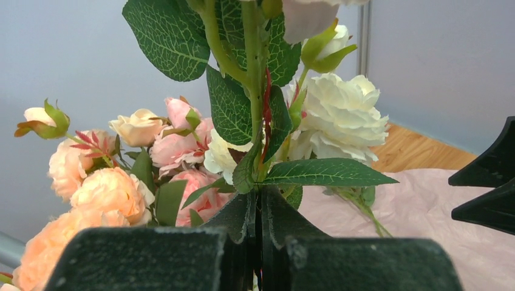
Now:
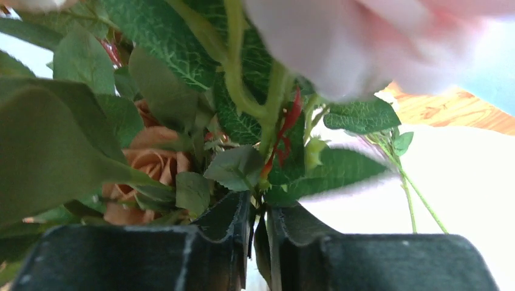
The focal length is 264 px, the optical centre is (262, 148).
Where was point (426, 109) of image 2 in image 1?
[386, 156]
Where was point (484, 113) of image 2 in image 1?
[432, 150]
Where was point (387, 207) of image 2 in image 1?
hidden
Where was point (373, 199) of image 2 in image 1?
hidden
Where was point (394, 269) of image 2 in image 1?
on the gripper
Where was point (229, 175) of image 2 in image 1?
moved
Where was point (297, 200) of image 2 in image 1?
on the gripper
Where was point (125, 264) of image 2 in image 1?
on the gripper
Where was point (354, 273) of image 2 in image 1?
on the gripper
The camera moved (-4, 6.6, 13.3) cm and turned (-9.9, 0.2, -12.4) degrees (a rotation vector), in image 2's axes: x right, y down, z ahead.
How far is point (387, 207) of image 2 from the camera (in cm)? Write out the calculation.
Match in image 1: hidden, so can't triangulate
Depth by eye ≈ 45.6 cm
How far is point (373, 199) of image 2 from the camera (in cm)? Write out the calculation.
Match in image 1: hidden, so can't triangulate
Depth by eye ≈ 46.7 cm
